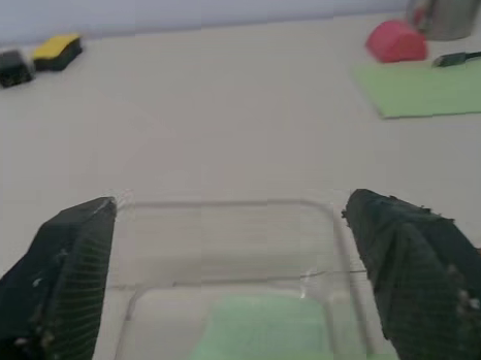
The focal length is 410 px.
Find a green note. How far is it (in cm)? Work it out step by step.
Position in the image: (259, 326)
Opposite edges: (206, 331), (324, 319)
Size in the image = sqrt((324 - 206)**2 + (331 - 319)**2) = 119 px
True size ~ 5.5 cm
Depth = focal length * true size / size in the image = 410 * 5.5 / 119 = 18.9 cm
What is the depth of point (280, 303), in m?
0.197
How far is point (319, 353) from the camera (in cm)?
17.6
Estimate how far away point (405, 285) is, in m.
0.075
